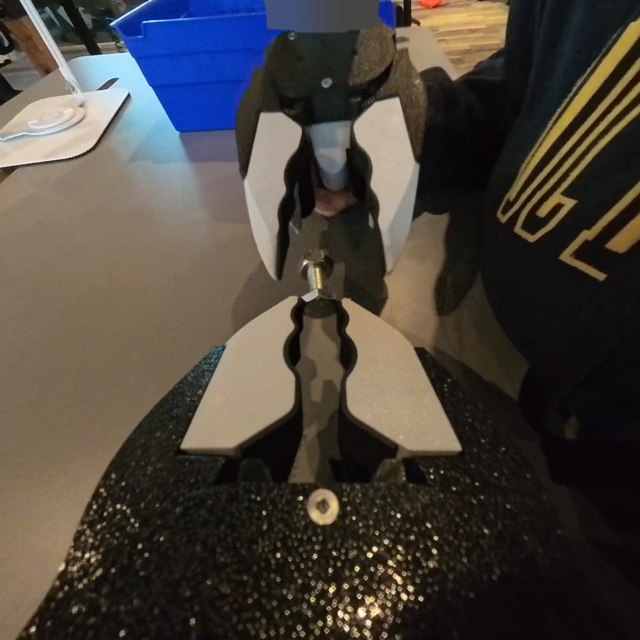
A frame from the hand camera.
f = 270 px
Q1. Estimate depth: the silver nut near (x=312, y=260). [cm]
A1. roughly 13.8 centimetres

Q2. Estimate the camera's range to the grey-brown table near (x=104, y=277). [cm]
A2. roughly 23.0 centimetres

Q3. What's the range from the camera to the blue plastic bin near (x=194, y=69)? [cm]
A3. roughly 29.7 centimetres

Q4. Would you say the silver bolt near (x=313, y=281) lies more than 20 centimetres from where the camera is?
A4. nope

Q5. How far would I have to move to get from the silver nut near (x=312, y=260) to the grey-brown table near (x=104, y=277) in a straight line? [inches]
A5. roughly 8.0 inches

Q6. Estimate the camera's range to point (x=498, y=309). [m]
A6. roughly 0.159 metres

